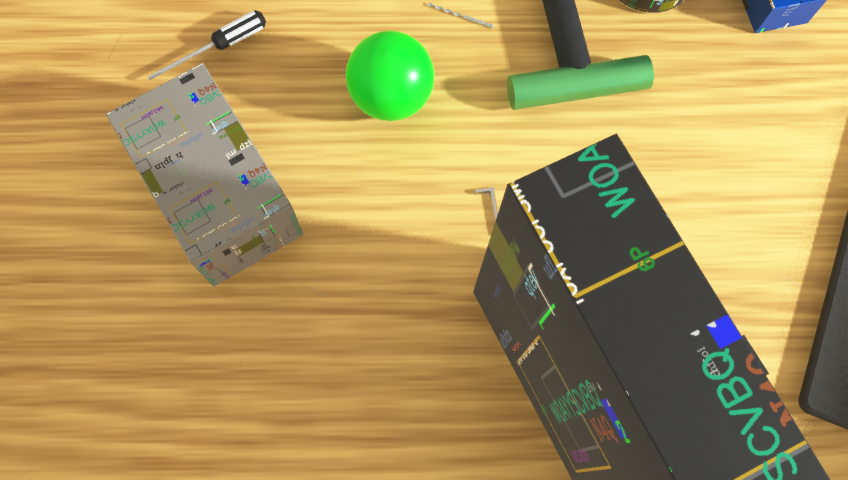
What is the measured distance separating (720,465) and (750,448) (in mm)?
16

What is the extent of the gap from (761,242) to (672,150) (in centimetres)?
9.6

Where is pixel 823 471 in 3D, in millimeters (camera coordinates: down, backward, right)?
(100, -347, 172)

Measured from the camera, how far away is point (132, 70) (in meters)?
0.643

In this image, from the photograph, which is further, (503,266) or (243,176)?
(243,176)

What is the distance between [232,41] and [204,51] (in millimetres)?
26

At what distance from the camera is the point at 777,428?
0.352 metres

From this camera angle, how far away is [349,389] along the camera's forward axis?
57.1cm

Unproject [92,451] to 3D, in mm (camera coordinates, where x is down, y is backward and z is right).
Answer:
(146, -555, -228)

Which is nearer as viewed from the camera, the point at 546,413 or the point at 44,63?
the point at 546,413

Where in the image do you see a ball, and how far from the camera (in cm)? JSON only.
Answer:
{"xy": [390, 75], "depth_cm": 57.5}

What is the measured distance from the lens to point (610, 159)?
1.276 feet

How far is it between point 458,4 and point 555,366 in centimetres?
34.2

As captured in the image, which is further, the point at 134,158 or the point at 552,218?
the point at 134,158

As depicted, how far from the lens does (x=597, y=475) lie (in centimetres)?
47.7

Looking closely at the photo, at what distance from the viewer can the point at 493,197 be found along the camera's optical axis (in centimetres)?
61.2

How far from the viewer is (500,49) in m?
0.654

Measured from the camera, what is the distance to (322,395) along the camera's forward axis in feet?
1.868
